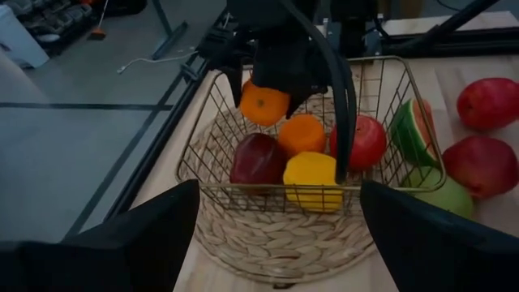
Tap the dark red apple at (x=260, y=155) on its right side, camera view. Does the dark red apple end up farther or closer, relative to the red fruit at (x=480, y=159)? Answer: Farther
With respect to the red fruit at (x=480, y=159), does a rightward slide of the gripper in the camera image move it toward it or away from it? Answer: Toward it
